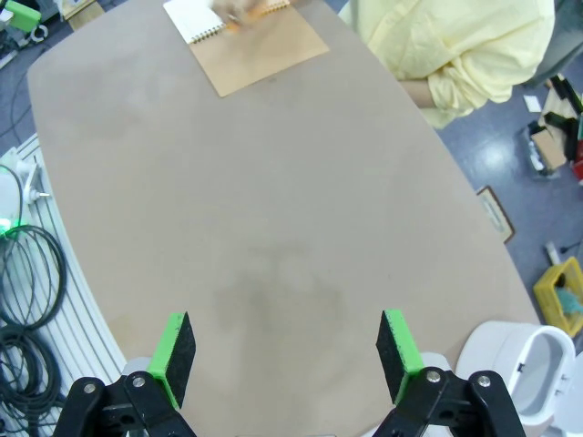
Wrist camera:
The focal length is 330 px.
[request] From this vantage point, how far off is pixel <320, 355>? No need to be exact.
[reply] Somewhere near 43 centimetres.
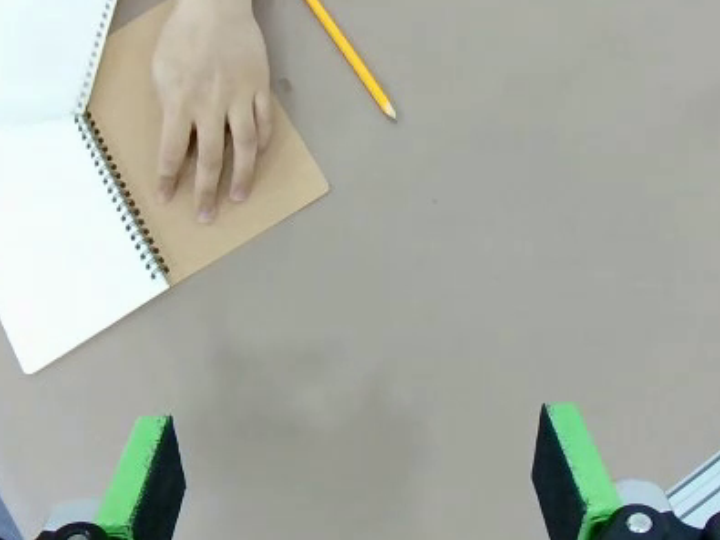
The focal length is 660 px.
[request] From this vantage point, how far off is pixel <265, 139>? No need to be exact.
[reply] Somewhere near 46 centimetres.
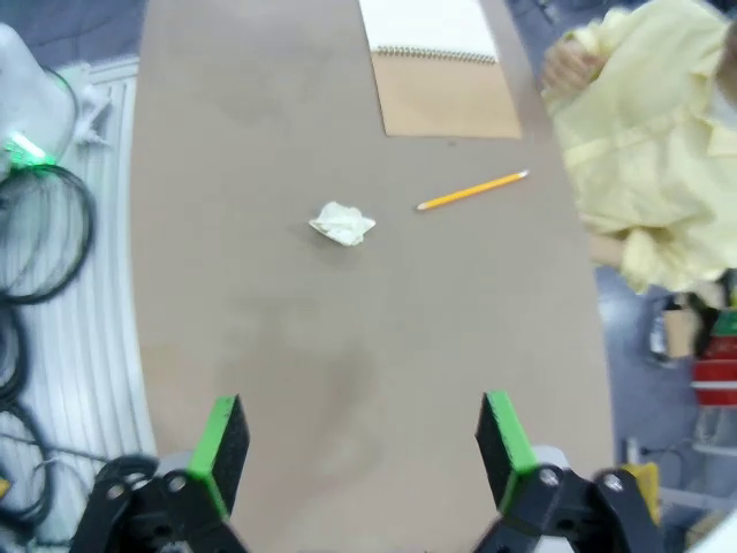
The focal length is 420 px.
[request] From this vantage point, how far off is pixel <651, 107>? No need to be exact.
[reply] Somewhere near 50 centimetres.
